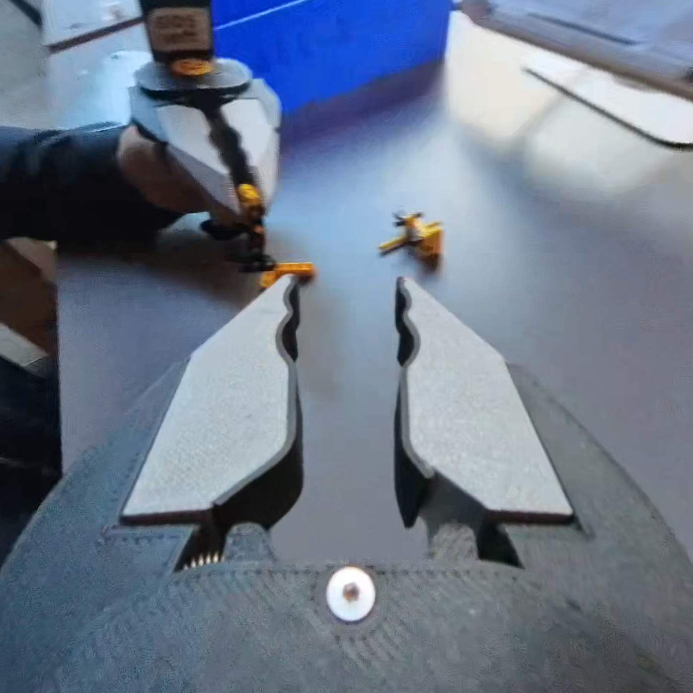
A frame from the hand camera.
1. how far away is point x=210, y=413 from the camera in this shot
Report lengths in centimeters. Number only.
8.2
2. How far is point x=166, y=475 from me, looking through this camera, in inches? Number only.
2.8
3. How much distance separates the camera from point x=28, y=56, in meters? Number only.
3.059
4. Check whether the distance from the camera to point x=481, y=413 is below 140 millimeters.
yep
